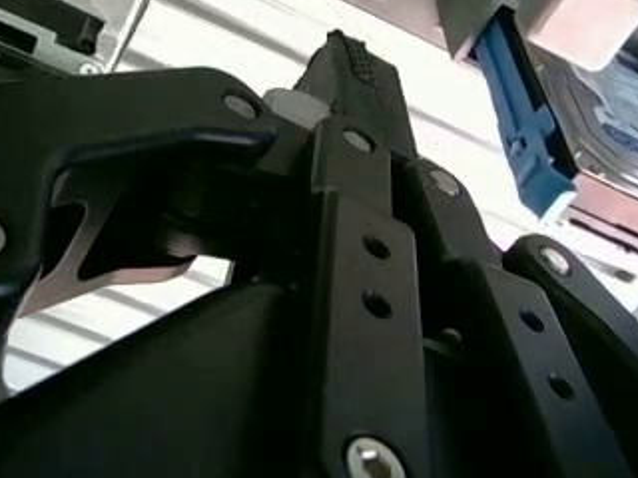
Query: please estimate depth for the surface at 455,423
Report lengths in millimeters.
Result: Around 89 mm
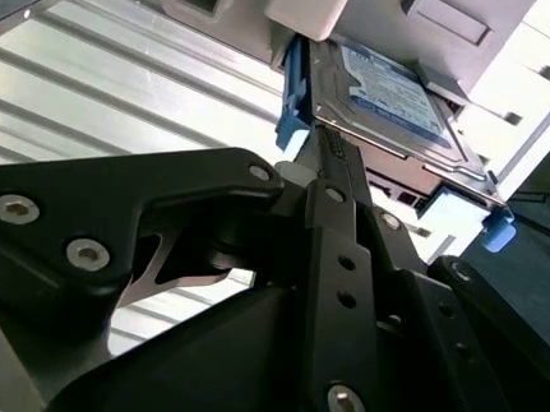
Query: please estimate depth for the surface at 42,350
Report lengths in millimeters.
Result: Around 74 mm
